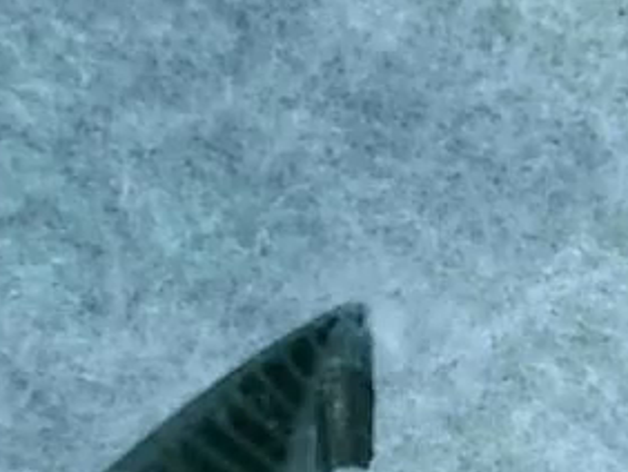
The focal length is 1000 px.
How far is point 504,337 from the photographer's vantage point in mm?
149

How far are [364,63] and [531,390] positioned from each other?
5.5 cm

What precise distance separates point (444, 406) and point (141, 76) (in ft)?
0.217

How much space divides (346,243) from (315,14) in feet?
0.113

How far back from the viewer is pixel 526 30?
0.147m

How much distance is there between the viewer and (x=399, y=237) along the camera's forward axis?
0.150 metres

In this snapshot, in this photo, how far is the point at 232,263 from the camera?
5.97 inches

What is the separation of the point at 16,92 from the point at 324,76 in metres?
0.044

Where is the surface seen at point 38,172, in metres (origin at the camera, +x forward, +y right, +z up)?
(0.153, -0.039, 0.010)

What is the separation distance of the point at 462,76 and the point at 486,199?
0.74 inches

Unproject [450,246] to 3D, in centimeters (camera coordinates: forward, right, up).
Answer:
(14.9, 2.0, -0.2)

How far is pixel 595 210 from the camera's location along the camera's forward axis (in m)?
0.147

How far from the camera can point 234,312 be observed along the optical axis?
15.2 cm

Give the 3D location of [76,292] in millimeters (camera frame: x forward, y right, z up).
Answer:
(153, -34, -8)

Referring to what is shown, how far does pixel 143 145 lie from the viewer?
0.498 feet

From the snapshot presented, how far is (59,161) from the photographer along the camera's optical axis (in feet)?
0.501

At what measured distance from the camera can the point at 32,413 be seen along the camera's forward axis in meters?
0.154

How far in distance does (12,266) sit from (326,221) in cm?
4.5
